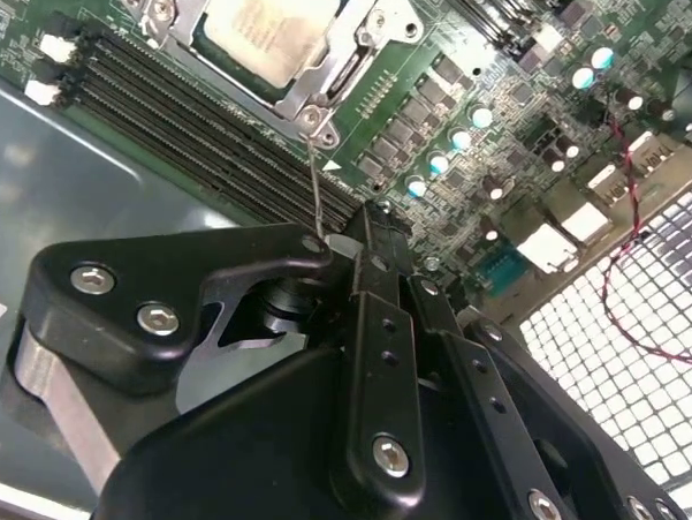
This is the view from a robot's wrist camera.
Of the cpu cover @ 329,68 and the surface at 489,504, the shallower in depth is the surface at 489,504.
Measured from the camera, the surface at 668,405 is 14 cm away.
Of the surface at 312,468 and the surface at 540,28, the camera is farther from the surface at 540,28.
The distance separating the surface at 540,28 and the surface at 578,38 is roughly 3 cm.
